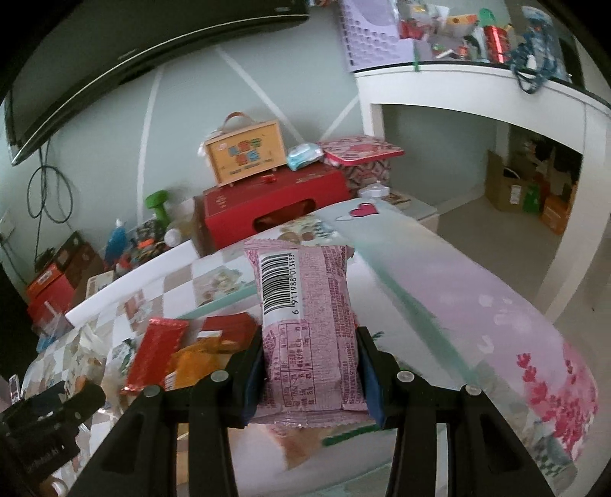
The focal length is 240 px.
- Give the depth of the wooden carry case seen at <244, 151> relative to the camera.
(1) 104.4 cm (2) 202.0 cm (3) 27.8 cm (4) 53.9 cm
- 4
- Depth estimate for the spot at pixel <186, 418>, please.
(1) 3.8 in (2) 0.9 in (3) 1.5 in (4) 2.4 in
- 4
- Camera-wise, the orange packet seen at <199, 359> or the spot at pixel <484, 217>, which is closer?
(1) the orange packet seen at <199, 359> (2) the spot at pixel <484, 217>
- 1
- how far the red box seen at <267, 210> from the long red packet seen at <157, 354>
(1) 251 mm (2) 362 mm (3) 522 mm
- 2
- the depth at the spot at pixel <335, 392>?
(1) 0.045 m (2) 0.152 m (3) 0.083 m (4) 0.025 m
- 3
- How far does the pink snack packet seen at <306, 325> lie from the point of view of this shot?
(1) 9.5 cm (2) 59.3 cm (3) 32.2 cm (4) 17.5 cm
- 1
